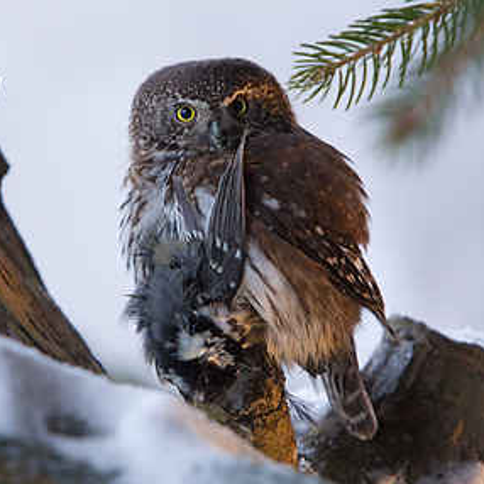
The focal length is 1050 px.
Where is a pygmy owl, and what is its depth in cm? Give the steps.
Pixel: (275, 212)
Opposite edges: (163, 70), (376, 429)
Size in the image = √((376 - 163)² + (429 - 70)²) = 417 px
Actual size ≈ 16.5 cm
Depth = focal length × actual size / size in the image = 1050 × 16.5 / 417 = 41.5 cm
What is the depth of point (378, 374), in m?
0.505
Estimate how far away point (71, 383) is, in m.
0.275
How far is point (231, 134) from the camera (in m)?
0.423
